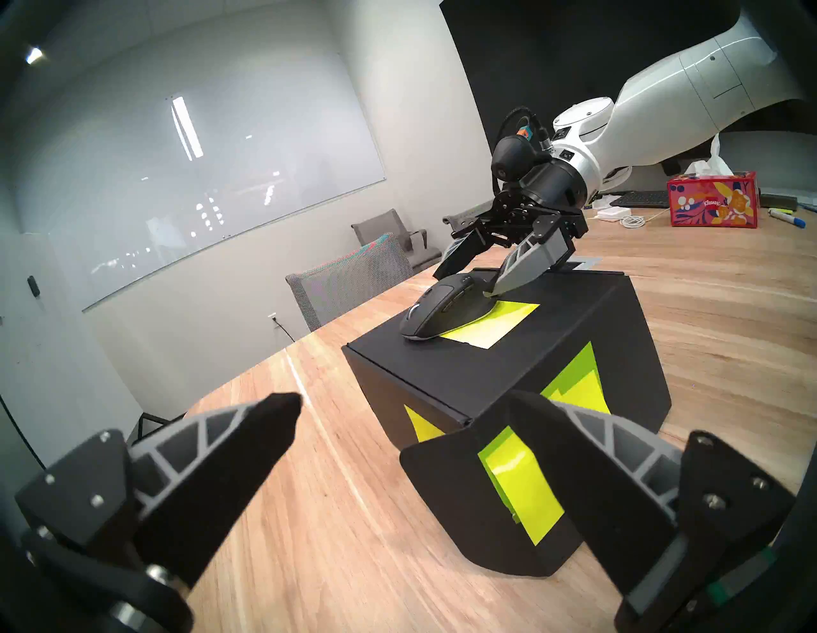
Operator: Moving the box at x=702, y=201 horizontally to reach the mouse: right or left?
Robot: Left.
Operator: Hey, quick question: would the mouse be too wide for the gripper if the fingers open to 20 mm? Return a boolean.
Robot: True
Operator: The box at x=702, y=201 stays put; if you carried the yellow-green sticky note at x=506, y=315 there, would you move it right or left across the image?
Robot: Right.
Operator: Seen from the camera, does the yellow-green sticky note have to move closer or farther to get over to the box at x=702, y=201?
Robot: Farther.
